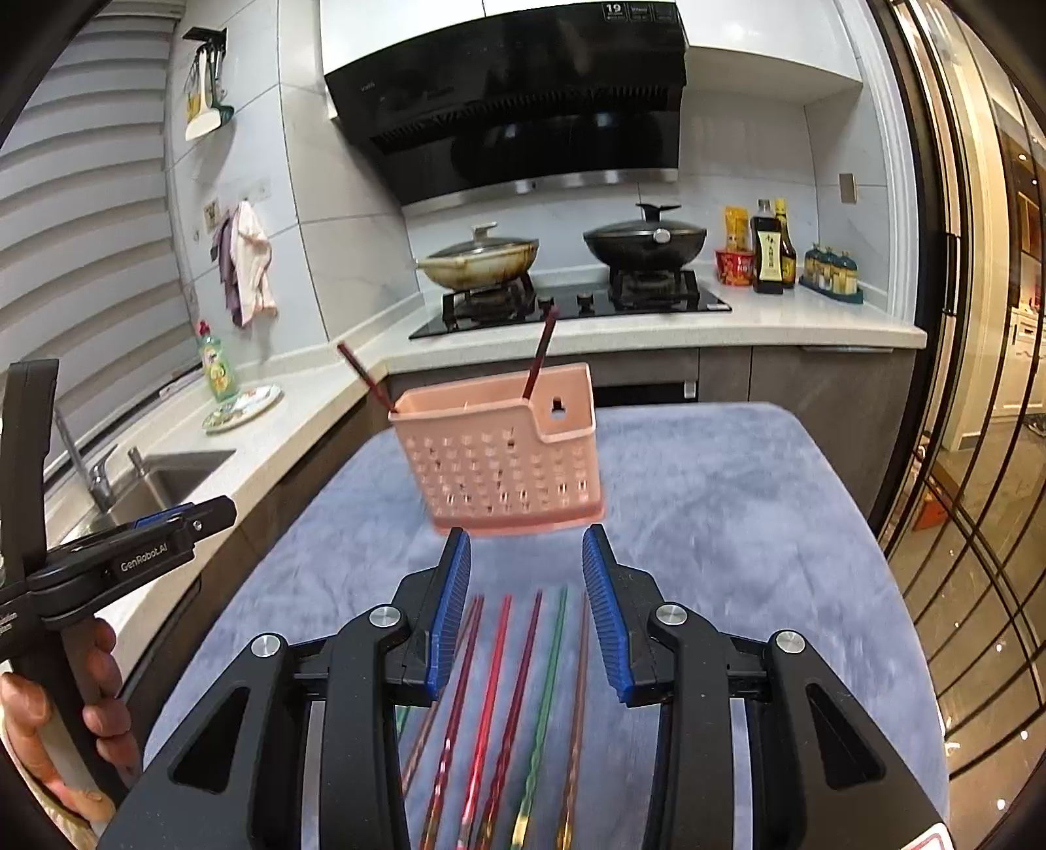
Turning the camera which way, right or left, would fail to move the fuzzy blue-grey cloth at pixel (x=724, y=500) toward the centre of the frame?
left
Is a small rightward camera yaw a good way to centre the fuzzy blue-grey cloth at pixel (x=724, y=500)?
yes
